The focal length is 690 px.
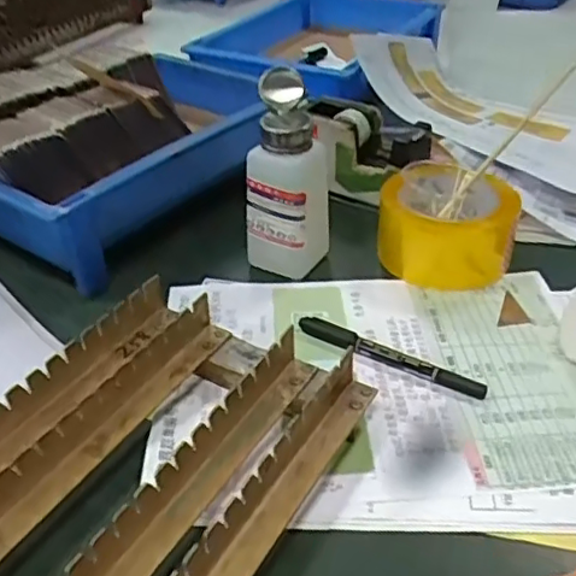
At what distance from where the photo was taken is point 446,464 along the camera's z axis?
0.403 m

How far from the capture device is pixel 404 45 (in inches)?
28.75

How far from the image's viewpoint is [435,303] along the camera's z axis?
51.8 centimetres

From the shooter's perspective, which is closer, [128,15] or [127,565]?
[127,565]

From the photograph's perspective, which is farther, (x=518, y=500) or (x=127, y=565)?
(x=518, y=500)

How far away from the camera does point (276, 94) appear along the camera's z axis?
495 mm

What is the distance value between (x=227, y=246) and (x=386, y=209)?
13.4 cm

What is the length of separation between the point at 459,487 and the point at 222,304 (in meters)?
0.225

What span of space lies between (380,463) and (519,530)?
83 mm

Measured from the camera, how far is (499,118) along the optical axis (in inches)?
29.06

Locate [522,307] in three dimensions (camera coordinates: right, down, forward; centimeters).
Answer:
(17.4, 1.5, 51.4)

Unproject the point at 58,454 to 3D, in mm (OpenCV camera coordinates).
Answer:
(-124, 90, 375)

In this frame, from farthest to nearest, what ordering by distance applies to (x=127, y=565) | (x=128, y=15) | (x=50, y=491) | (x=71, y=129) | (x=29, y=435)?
(x=128, y=15) > (x=71, y=129) > (x=29, y=435) > (x=50, y=491) > (x=127, y=565)

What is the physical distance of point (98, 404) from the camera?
1.303ft

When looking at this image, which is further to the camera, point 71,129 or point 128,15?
point 128,15

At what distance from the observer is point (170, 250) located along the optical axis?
55.7cm

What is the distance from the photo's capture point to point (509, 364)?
46.9cm

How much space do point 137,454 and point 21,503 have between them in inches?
2.91

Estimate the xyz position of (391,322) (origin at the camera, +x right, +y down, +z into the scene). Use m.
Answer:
(0.076, 0.025, 0.508)

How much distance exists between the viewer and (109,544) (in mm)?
324

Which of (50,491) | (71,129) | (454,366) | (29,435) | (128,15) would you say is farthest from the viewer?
(128,15)

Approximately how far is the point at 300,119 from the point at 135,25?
680 millimetres

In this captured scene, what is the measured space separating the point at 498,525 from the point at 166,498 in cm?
17.5
